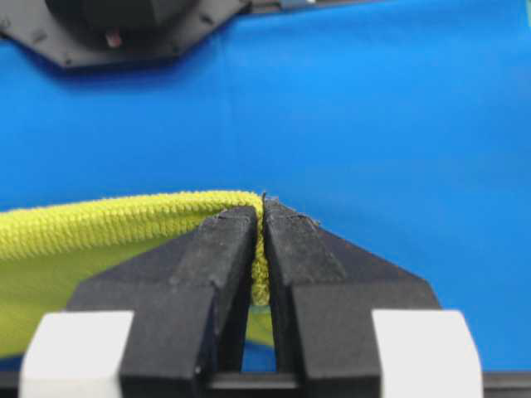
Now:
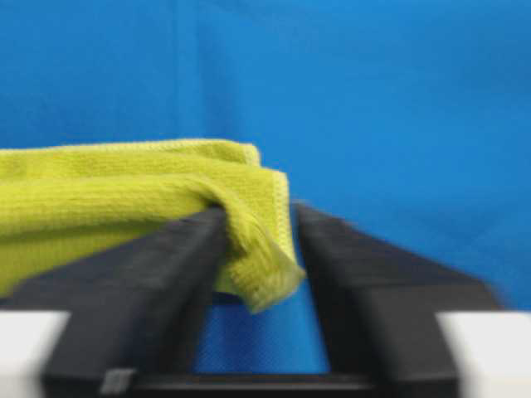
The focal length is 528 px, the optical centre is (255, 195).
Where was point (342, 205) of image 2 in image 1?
out of view
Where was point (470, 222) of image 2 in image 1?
out of view
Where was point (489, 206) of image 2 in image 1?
out of view
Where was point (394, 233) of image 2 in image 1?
out of view
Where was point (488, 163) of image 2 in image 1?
out of view
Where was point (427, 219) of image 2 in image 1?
out of view
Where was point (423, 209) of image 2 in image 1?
out of view
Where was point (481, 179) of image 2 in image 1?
out of view
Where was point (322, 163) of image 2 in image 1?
out of view
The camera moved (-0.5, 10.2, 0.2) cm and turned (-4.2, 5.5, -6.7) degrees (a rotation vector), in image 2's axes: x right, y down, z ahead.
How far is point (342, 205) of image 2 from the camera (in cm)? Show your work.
Same point in image 1: out of view, so can't triangulate
Estimated depth ≈ 23.9 cm
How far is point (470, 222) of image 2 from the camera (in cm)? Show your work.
Same point in image 1: out of view, so can't triangulate
Estimated depth ≈ 24.3 cm
